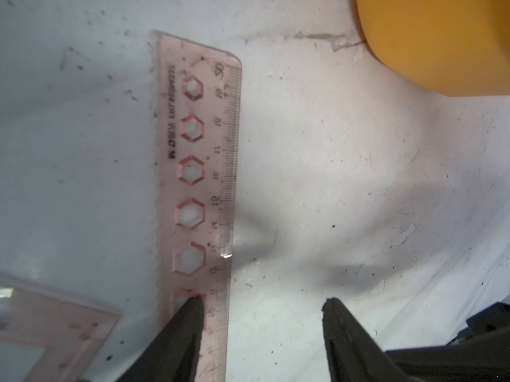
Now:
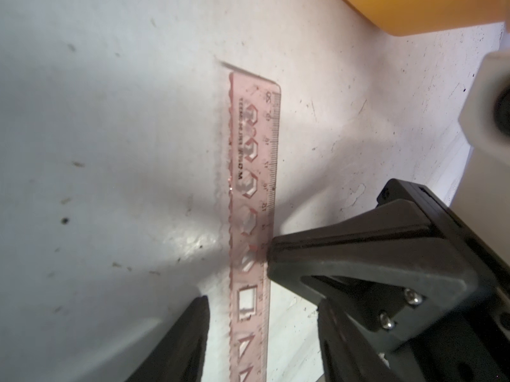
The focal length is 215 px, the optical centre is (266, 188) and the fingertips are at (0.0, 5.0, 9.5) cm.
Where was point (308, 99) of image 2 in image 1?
[367, 154]
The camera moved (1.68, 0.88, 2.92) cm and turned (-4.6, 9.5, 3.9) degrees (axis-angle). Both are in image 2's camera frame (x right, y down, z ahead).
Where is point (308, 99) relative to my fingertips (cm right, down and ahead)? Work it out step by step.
Match in image 1: (367, 154)
Lens distortion: small, but non-square pixels can throw off triangulation
Depth by eye ≈ 11.3 cm
Right of the camera ≈ 2.2 cm
Down from the camera ≈ -4.4 cm
Offset = (right, down, depth) - fingertips = (2.2, -4.4, 11.3) - (0.0, 5.0, 9.5) = (2.2, -9.4, 1.8) cm
Between the fingers? no
